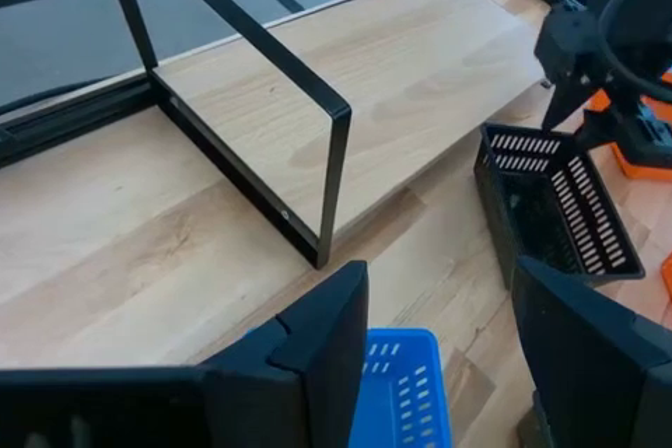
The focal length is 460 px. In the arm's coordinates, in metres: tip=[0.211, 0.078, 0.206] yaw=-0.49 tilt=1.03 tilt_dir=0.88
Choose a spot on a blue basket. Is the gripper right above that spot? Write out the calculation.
Blue basket: at (394, 373)
Where the gripper would land: (304, 439)
Offset right in the picture ≈ 0.053 m
Offset up in the picture ≈ 0.042 m
Picture right, in the arm's axes = (cos(yaw), sin(yaw)) = (cos(-0.49), sin(-0.49)) = (0.882, -0.471)
Picture up, in the arm's axes = (-sin(yaw), cos(yaw)) = (0.471, 0.882)
Move = offset right × picture right + offset up × picture up = 0.053 × (0.882, -0.471) + 0.042 × (0.471, 0.882) = (0.067, 0.012) m
Target = tip + move = (0.211, 0.078) + (0.067, 0.012) = (0.278, 0.090) m
Distance to move = √(0.067² + 0.012²) = 0.068 m
Lined up (within 0.02 m)? 0.068 ≥ 0.02, so no
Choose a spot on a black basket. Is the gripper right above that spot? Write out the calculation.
Black basket: at (563, 206)
Where the gripper would land: (304, 439)
Offset right in the picture ≈ 0.230 m
Offset up in the picture ≈ 0.220 m
Picture right, in the arm's axes = (cos(yaw), sin(yaw)) = (cos(-0.49), sin(-0.49)) = (0.882, -0.471)
Picture up, in the arm's axes = (-sin(yaw), cos(yaw)) = (0.471, 0.882)
Move = offset right × picture right + offset up × picture up = 0.230 × (0.882, -0.471) + 0.220 × (0.471, 0.882) = (0.306, 0.086) m
Target = tip + move = (0.211, 0.078) + (0.306, 0.086) = (0.517, 0.164) m
Distance to move = √(0.306² + 0.086²) = 0.318 m
Lined up (within 0.02 m)? 0.318 ≥ 0.02, so no
